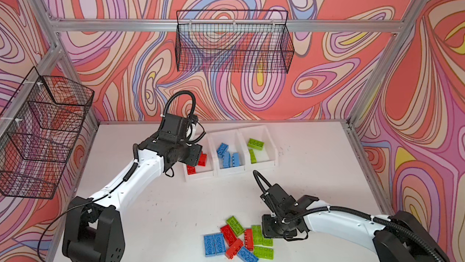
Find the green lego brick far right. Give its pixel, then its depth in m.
(253, 143), 1.130 m
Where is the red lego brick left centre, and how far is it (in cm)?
(203, 157), 109.4 cm
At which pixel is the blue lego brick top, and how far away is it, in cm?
(222, 148), 110.6 cm
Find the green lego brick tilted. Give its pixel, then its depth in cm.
(238, 229), 89.4 cm
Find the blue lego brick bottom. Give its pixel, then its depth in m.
(247, 256), 0.838 m
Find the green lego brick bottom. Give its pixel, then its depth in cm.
(261, 252), 85.1 cm
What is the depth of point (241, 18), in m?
0.943
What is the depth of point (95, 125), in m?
1.245
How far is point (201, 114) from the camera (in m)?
1.265
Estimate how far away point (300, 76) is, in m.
1.115
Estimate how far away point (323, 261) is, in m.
0.851
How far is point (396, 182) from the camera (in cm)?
98.8
